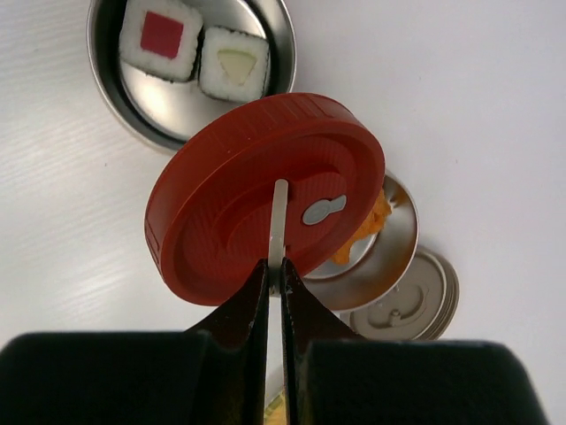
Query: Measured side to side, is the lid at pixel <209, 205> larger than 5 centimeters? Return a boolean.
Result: True
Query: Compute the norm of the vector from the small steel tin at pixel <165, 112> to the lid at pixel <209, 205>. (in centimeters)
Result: 13.4 centimeters.
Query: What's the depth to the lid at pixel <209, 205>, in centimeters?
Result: 13.1 centimeters.
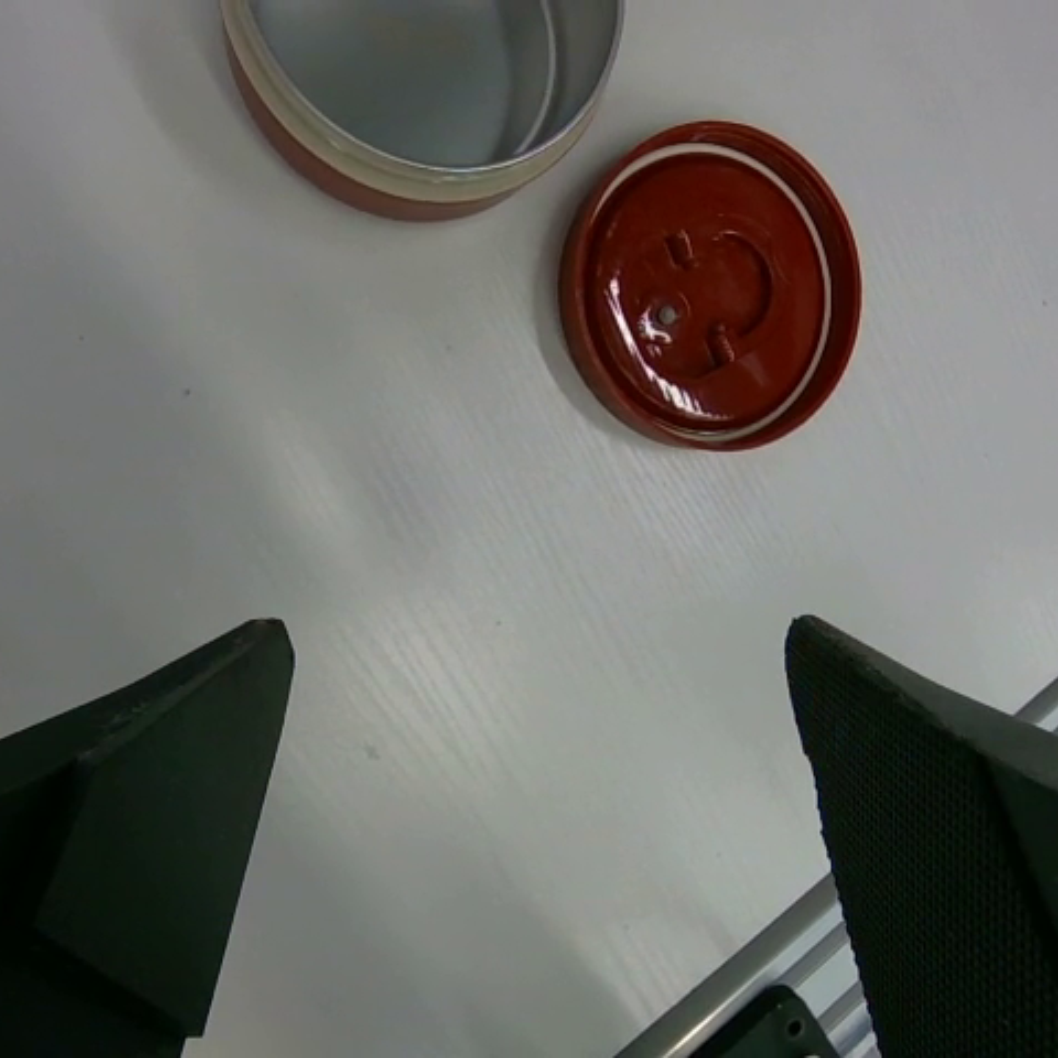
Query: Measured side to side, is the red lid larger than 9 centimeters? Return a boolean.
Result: True
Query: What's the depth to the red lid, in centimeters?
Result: 31.9 centimeters.
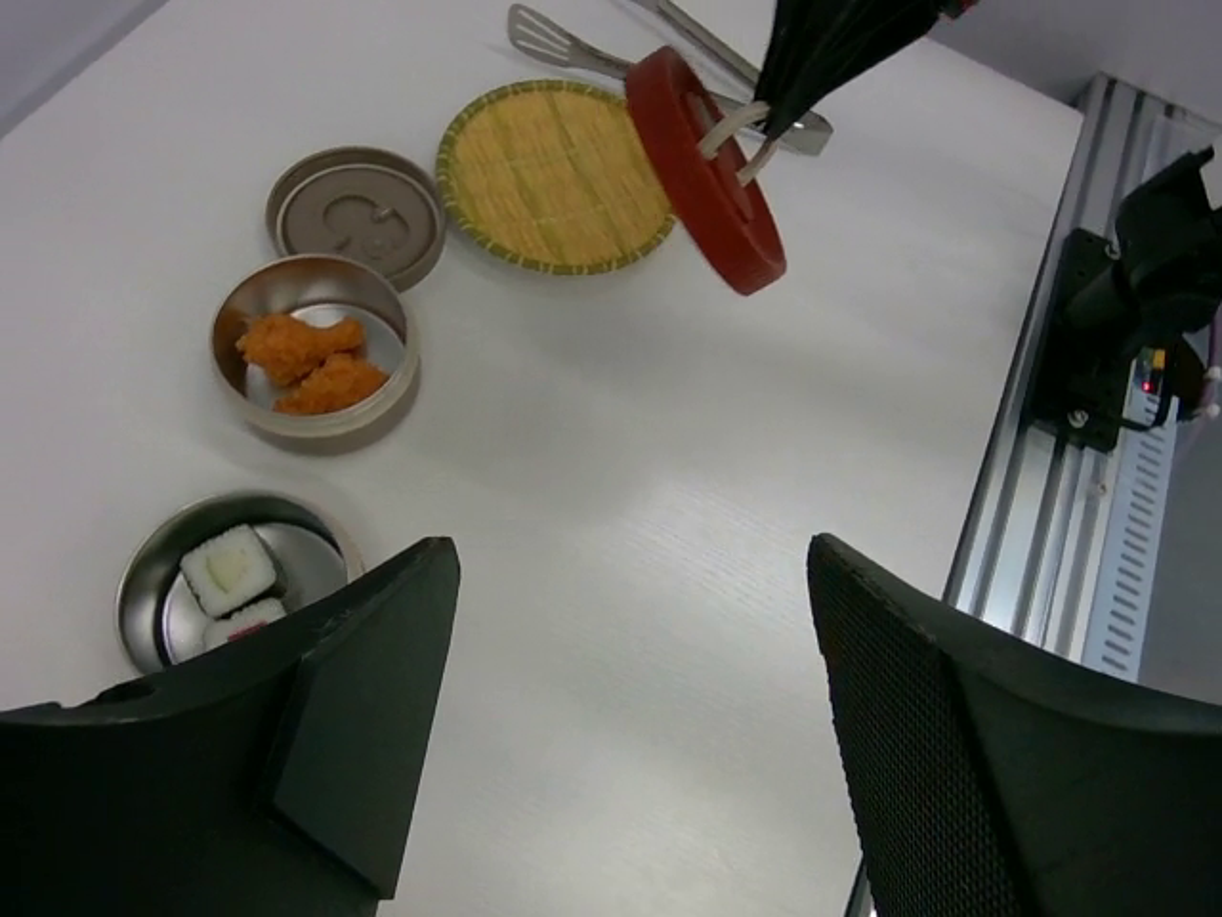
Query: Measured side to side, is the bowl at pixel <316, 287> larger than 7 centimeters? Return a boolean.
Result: True
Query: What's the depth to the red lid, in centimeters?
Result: 30.4 centimeters.
